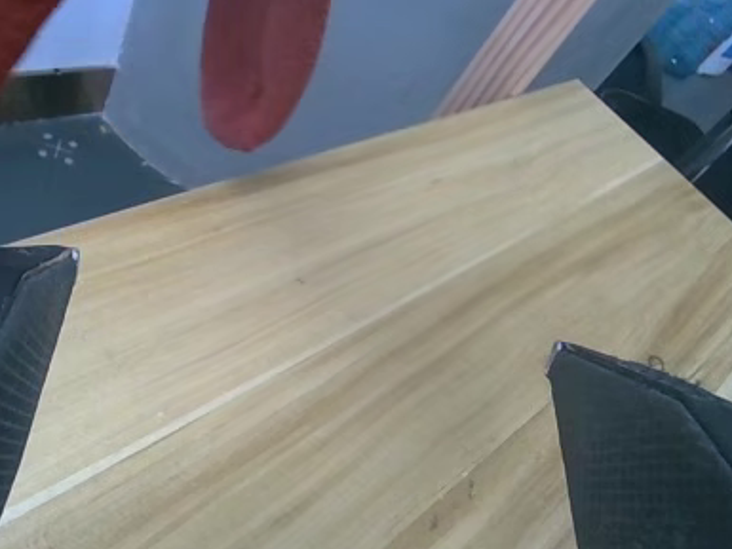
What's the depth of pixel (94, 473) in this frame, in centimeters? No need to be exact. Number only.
26
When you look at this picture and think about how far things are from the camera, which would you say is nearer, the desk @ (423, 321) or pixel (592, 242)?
desk @ (423, 321)
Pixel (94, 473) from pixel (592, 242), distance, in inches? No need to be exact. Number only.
12
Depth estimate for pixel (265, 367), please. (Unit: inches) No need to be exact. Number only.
13
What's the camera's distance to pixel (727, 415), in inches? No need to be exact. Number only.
3
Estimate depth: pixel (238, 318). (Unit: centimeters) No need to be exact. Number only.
33
